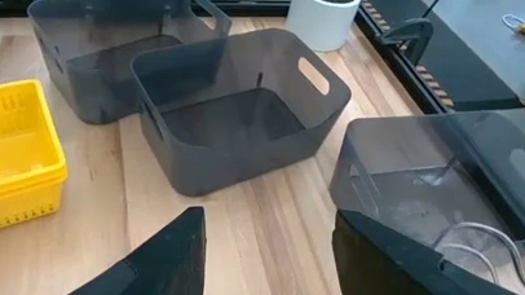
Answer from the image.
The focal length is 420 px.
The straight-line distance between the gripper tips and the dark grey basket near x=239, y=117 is 0.391 m.
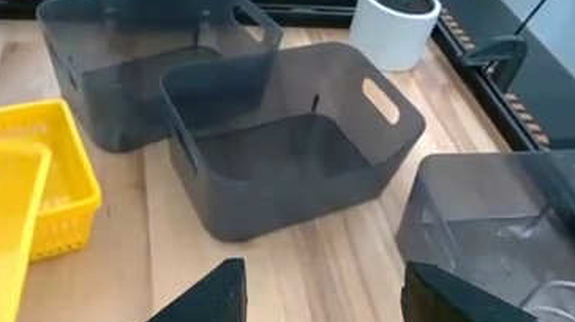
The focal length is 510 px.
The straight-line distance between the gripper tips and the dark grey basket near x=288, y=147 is 0.395 m.
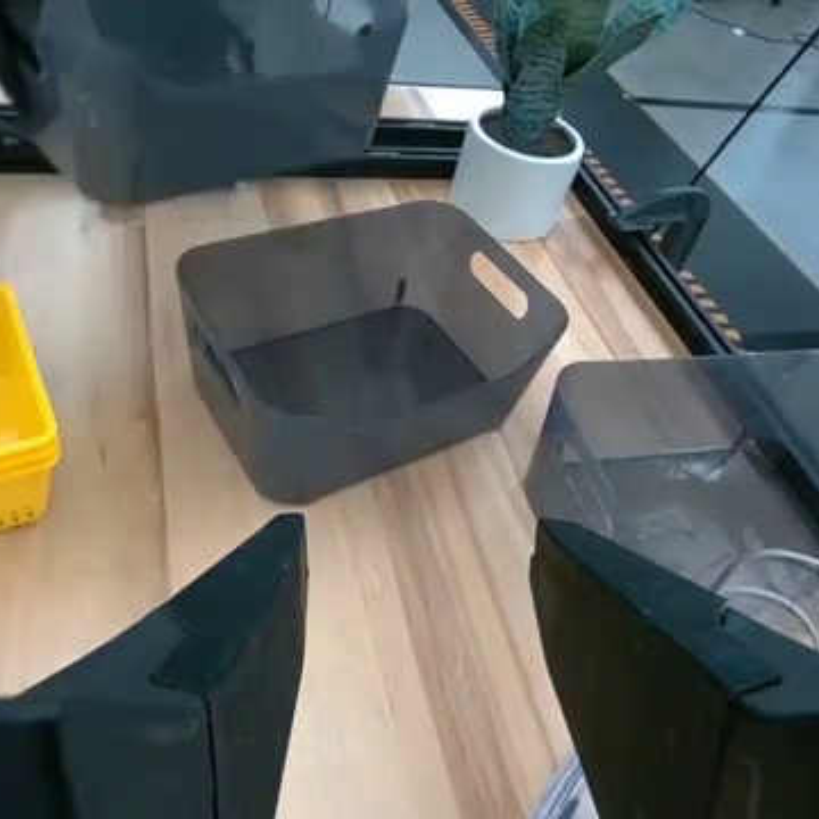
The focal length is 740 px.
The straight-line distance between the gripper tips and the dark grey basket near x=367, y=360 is 0.385 m.
